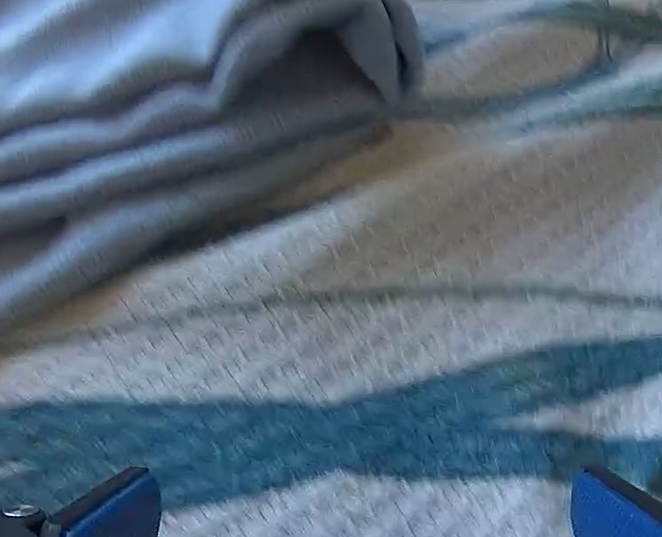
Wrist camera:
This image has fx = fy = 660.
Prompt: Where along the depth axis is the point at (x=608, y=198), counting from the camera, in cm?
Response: 24.4 cm

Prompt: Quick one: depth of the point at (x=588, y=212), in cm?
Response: 24.0 cm

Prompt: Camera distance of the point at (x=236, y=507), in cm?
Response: 17.5 cm

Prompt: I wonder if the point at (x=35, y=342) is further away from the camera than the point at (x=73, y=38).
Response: nope

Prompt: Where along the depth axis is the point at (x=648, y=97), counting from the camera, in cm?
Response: 26.3 cm

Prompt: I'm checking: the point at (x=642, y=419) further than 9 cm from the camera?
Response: yep

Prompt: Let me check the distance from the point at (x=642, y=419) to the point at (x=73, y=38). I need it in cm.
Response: 25.2 cm

